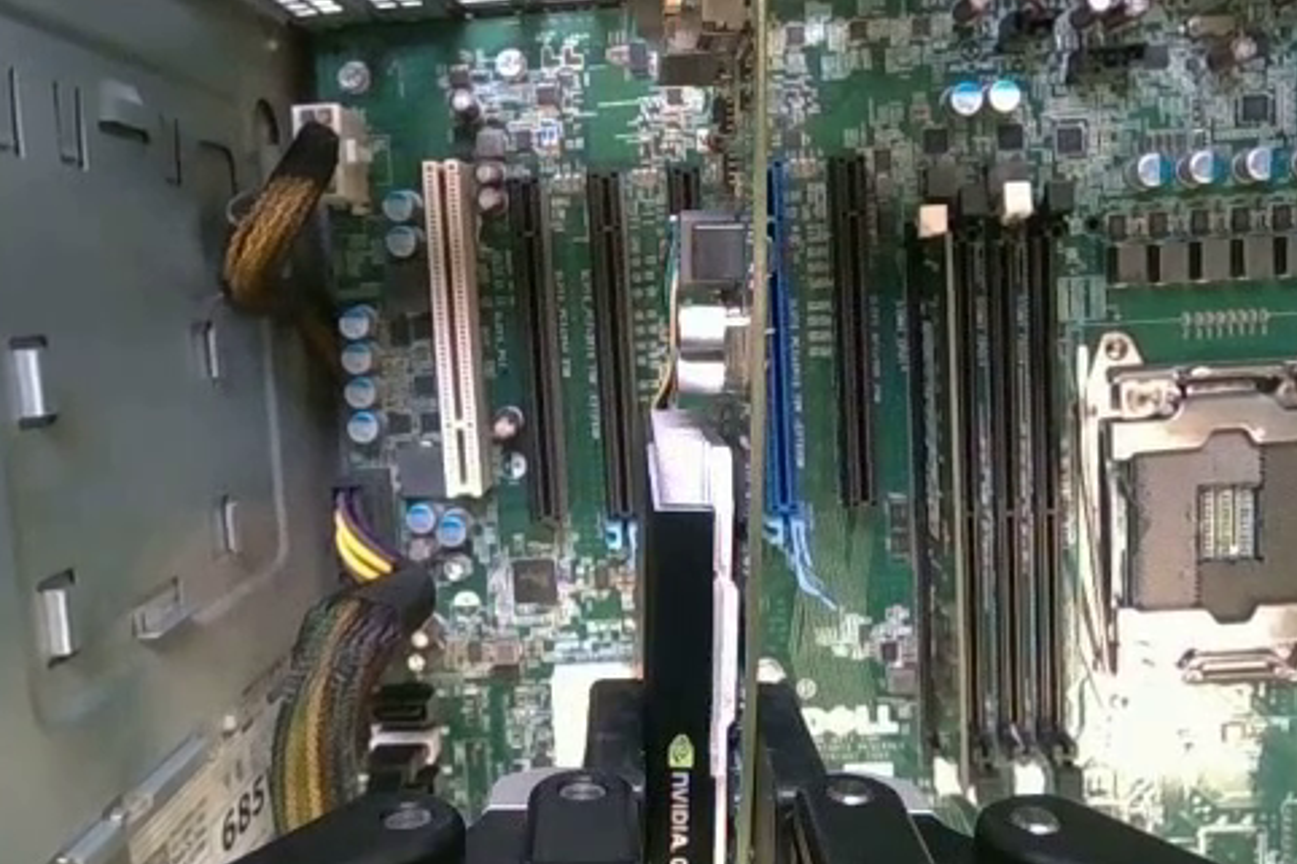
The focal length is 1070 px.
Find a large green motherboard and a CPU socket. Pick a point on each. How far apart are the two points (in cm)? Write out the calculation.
Large green motherboard: at (1050, 267), depth ≈ 26.4 cm
CPU socket: at (1228, 491), depth ≈ 27.3 cm
Gap in the image plane ≈ 7.6 cm
Depth gap = 27.3 - 26.4 = 0.9 cm
Distance = sqrt(gap in the image plane^2 + depth gap^2) = sqrt(7.6^2 + 0.9^2) = 7.7 cm
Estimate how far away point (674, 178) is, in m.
0.271
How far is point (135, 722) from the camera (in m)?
0.190
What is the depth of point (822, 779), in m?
0.124
